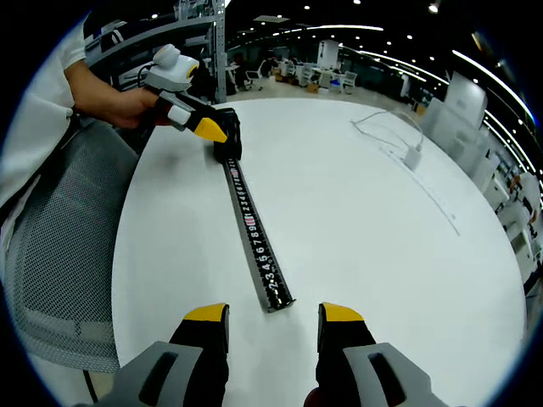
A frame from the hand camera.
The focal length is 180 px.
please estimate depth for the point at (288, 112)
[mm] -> About 460 millimetres
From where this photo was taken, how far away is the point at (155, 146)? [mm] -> About 341 millimetres
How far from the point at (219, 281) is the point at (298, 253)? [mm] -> About 90 millimetres
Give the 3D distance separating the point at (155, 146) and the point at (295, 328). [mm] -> About 454 millimetres
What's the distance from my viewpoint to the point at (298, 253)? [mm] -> About 195 millimetres
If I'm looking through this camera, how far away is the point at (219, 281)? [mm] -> About 168 millimetres
